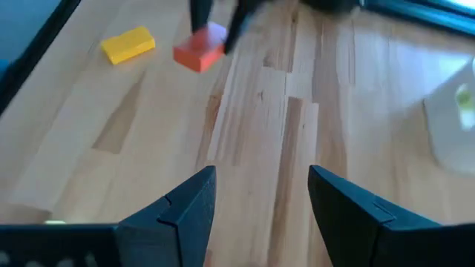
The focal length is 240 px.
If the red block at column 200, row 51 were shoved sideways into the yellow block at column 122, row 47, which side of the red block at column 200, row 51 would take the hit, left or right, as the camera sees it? left
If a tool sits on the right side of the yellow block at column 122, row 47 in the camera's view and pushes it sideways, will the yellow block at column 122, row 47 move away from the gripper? yes
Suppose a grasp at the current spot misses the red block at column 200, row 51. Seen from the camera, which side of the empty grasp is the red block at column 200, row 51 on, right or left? left
